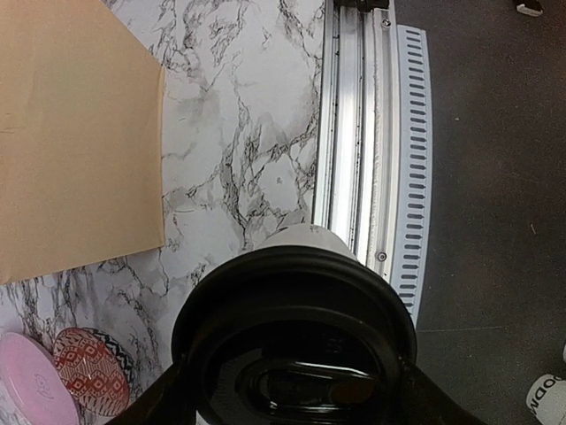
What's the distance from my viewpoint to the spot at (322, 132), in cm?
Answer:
Approximately 30.2cm.
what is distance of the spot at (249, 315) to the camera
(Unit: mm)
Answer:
It's 76mm away.
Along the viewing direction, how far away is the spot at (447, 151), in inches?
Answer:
Roughly 11.7in from the viewpoint.
